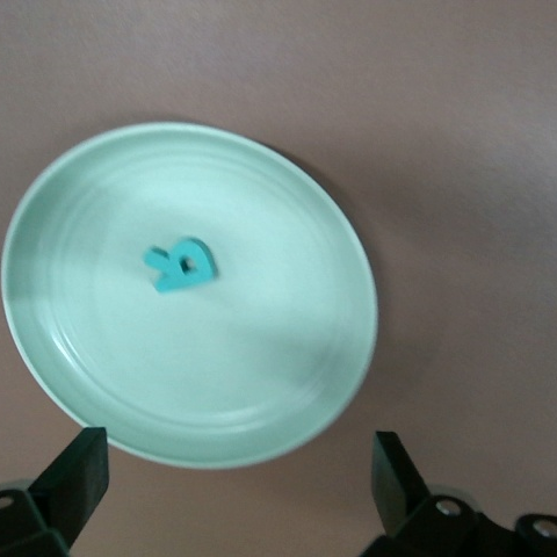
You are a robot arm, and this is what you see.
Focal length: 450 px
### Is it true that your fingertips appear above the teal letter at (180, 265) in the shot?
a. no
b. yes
a. no

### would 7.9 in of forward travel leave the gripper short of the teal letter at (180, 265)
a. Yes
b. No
b. No

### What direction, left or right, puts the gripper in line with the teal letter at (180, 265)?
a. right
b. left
b. left

